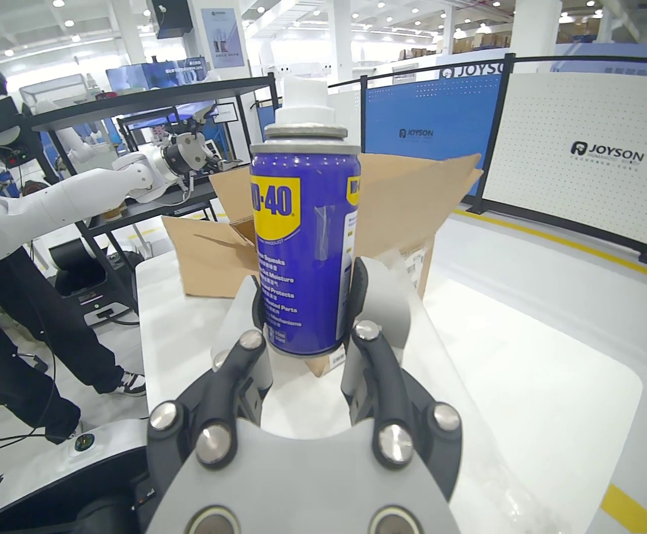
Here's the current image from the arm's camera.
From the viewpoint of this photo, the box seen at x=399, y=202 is 25 cm away.
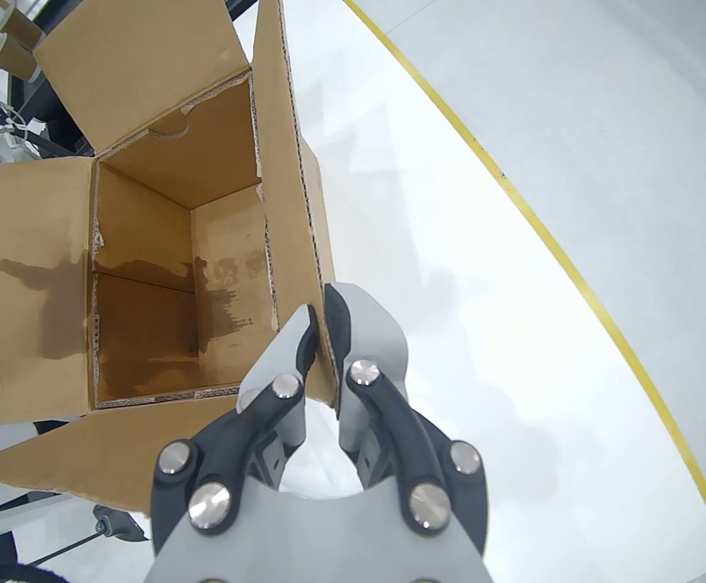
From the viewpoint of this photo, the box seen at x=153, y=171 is 35 cm away.
